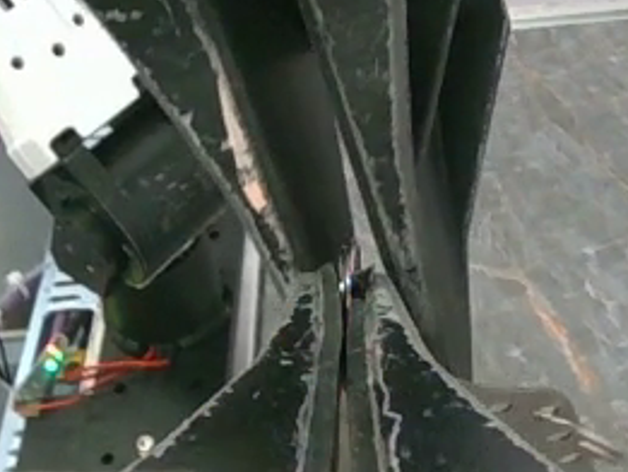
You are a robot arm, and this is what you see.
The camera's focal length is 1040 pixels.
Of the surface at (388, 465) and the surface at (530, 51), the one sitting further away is the surface at (530, 51).
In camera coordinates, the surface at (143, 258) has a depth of 46 cm.
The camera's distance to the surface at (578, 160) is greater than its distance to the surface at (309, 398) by 51 cm.
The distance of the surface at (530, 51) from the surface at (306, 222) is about 55 cm.
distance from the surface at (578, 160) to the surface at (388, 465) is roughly 55 cm
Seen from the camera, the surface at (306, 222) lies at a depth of 17 cm.
